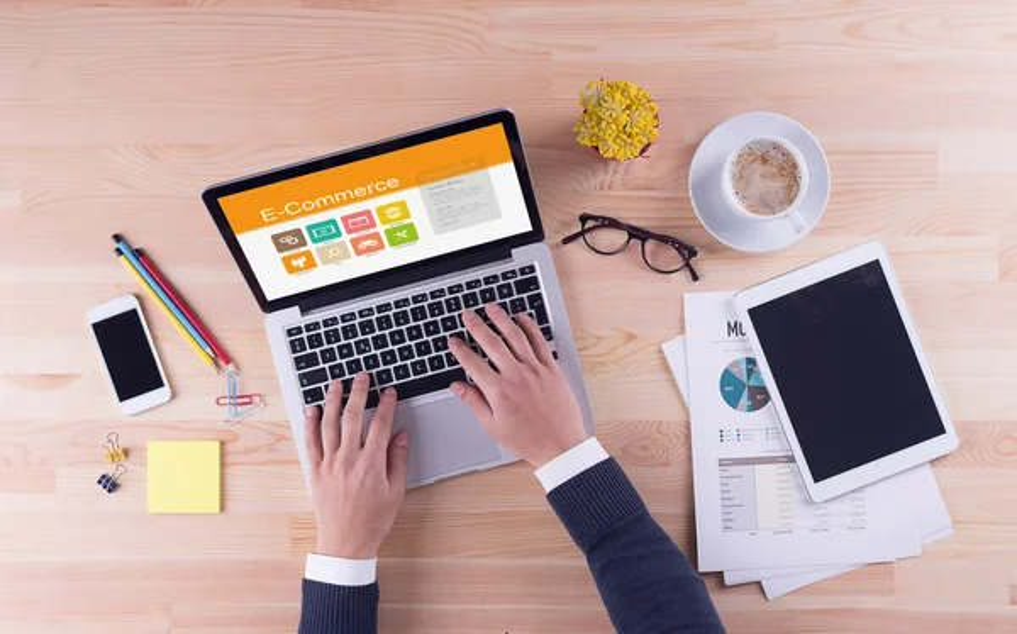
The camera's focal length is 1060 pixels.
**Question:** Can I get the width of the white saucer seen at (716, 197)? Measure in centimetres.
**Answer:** 15 centimetres

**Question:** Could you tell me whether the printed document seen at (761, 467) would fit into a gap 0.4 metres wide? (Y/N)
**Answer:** Y

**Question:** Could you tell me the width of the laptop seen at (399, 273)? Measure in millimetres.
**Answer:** 364 millimetres

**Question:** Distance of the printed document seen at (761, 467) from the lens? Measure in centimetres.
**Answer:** 114 centimetres

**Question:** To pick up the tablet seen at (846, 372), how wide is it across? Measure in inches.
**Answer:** 7 inches

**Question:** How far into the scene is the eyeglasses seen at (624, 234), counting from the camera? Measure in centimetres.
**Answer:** 115 centimetres

